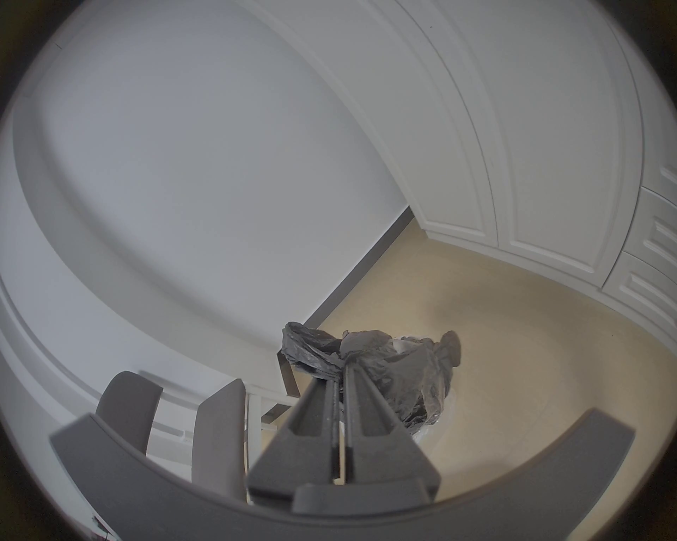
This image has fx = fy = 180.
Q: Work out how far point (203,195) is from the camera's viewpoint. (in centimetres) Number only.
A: 58.1
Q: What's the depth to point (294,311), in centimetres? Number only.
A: 94.3
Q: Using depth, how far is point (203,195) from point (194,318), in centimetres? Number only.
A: 54.2
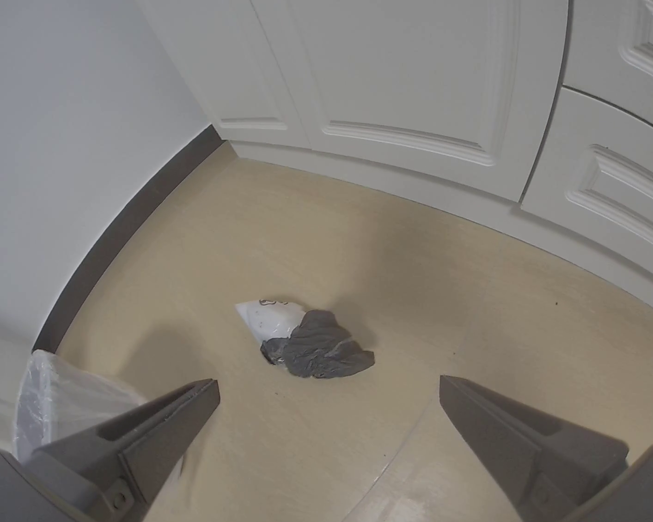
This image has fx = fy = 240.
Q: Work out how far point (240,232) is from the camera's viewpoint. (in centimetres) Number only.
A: 54.8
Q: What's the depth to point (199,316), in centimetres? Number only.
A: 44.8
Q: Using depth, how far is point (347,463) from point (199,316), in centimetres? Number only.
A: 37.7
